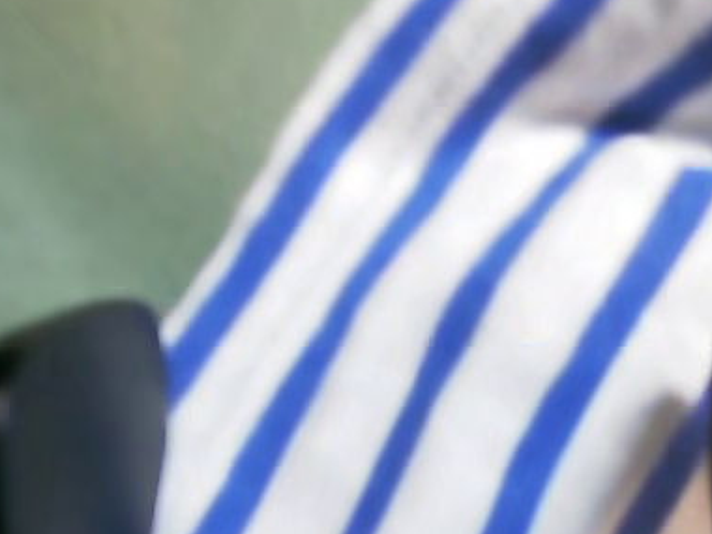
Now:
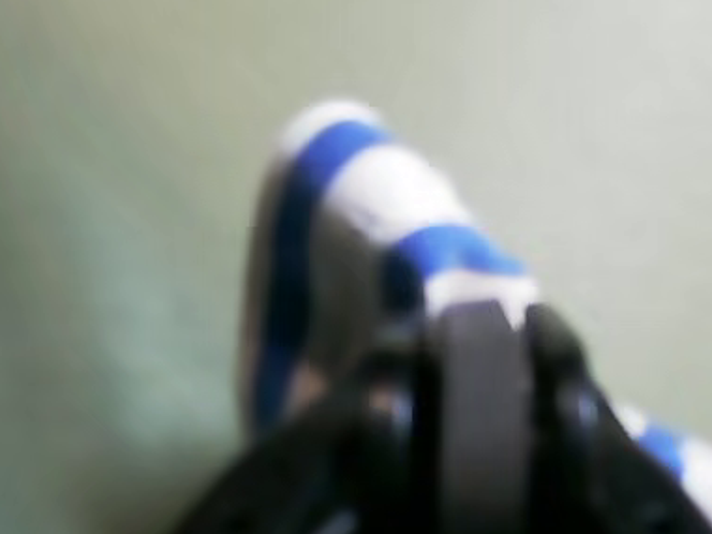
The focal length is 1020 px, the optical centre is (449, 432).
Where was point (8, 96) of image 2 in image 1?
out of view
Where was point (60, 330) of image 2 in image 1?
out of view
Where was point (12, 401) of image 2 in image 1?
out of view
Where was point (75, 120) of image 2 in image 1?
out of view
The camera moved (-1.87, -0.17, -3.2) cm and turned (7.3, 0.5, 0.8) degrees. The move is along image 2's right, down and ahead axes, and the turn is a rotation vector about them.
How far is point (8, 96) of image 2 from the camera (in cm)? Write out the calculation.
Match in image 1: out of view, so can't triangulate
Depth by eye ≈ 18.5 cm
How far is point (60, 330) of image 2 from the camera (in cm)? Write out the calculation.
Match in image 1: out of view, so can't triangulate
Depth by eye ≈ 17.2 cm
